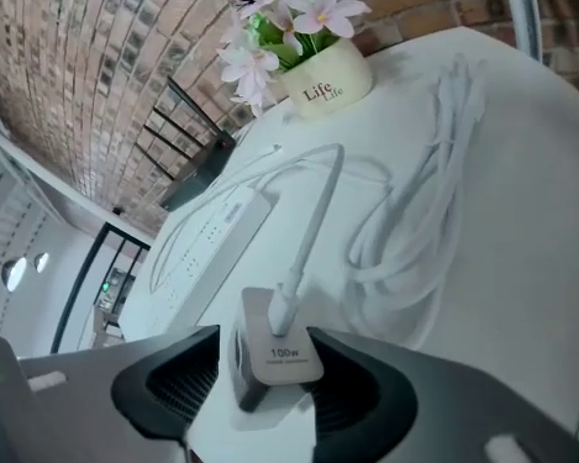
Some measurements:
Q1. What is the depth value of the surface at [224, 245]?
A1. about 0.173 metres

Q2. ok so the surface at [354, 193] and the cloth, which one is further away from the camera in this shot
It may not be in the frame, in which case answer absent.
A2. absent

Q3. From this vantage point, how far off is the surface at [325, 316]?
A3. about 0.109 metres

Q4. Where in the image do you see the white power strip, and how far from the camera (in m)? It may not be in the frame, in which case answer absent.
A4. [212, 236], 0.186 metres

